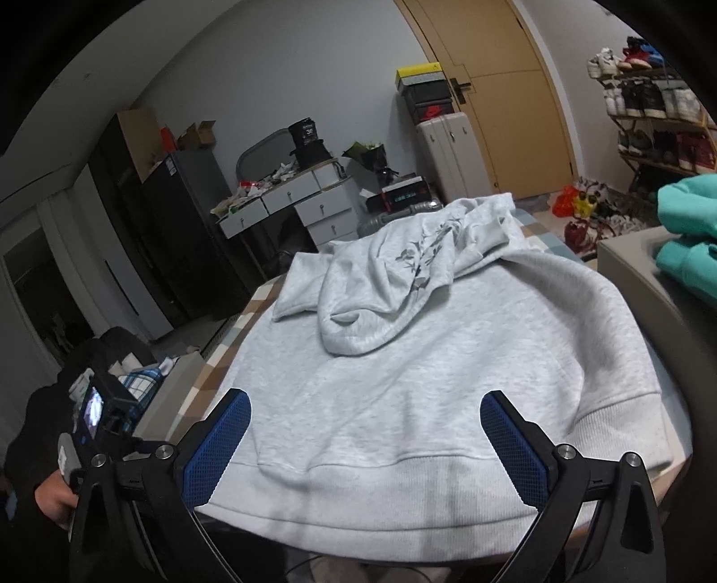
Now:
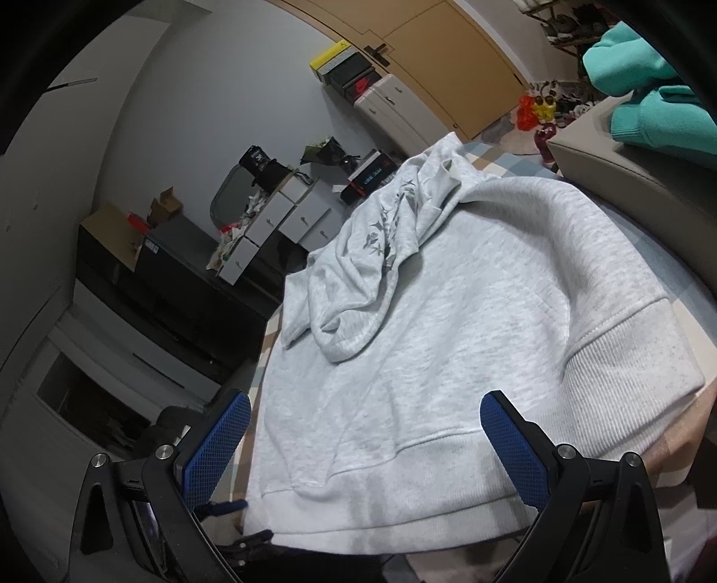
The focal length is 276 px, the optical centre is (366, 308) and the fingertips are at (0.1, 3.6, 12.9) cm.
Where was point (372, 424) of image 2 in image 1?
[377, 426]
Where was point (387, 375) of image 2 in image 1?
[408, 384]
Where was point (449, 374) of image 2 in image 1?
[473, 402]
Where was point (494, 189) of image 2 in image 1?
[544, 260]
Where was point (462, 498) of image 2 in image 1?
[458, 516]
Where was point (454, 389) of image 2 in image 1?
[475, 416]
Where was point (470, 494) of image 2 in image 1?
[467, 515]
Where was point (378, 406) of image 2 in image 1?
[389, 412]
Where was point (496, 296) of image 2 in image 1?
[522, 350]
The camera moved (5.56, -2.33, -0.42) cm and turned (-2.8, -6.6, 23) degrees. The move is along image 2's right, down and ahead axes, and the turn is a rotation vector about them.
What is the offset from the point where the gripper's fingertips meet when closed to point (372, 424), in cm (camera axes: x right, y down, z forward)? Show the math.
Match in image 1: (377, 426)
Lens distortion: small
With the camera's turn undone = (377, 426) rotated by (2.8, 6.6, -23) degrees = (451, 393)
Shift in x = 451 - 372 = 79 px
Pixels from centre = 451 - 366 = 85 px
Depth = (focal length · move right - pixels from centre · move ahead) / shift = (276 · 5.56 - 85 · (-0.42)) / 79 = (1534.56 - (-35.7)) / 79 = 1570.26 / 79 = 19.9 cm
Right of the camera ≈ 0.5 cm
Down from the camera ≈ 8.8 cm
From the fingertips = (right, down, depth) - fingertips = (0.5, 8.8, 19.9) - (0.1, 3.6, 12.9) = (0.4, 5.2, 7.0) cm
Would the fingertips close on that exact spot? no
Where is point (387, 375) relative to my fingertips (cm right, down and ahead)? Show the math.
Match in image 1: (408, 384)
Lens distortion: small
With the camera's turn undone = (408, 384) rotated by (2.8, 6.6, -23) degrees = (464, 343)
Shift in x = 464 - 387 = 77 px
Pixels from centre = 464 - 366 = 98 px
Depth = (focal length · move right - pixels from centre · move ahead) / shift = (276 · 5.56 - 98 · (-0.42)) / 77 = (1534.56 - (-41.16)) / 77 = 1575.72 / 77 = 20.5 cm
Right of the camera = (x - centre x) · depth / focal length = (387 - 366) · 20.5 / 276 = 1.6 cm
Down from the camera = (y - centre y) · depth / focal length = (375 - 308) · 20.5 / 276 = 5.0 cm
From the fingertips = (right, down, depth) - fingertips = (1.6, 5.0, 20.5) - (0.1, 3.6, 12.9) = (1.5, 1.4, 7.6) cm
Would the fingertips close on that exact spot? no
